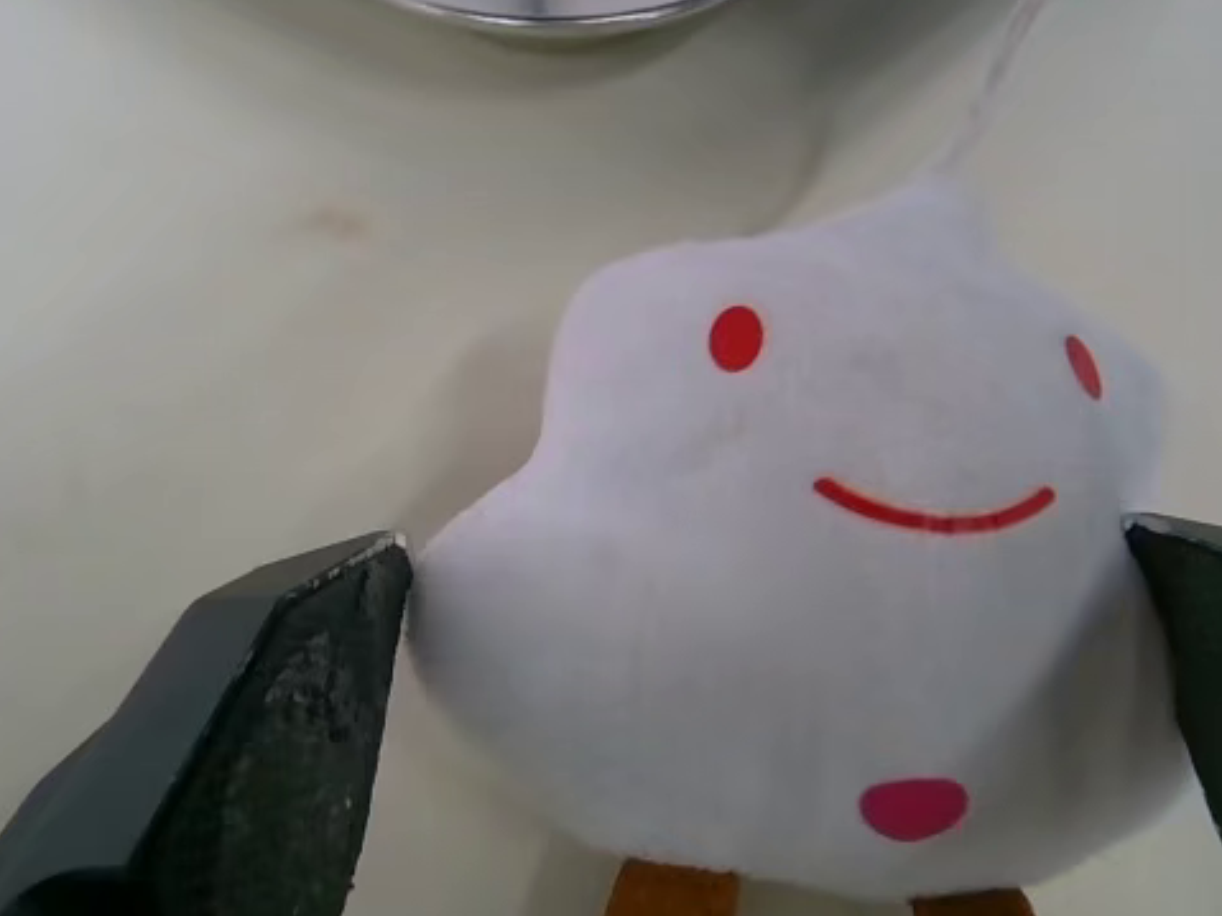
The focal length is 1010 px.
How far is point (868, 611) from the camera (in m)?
0.091
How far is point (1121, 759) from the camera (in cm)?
9.7
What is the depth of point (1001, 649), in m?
0.092
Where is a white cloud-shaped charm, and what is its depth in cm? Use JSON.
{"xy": [799, 616], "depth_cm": 9.1}
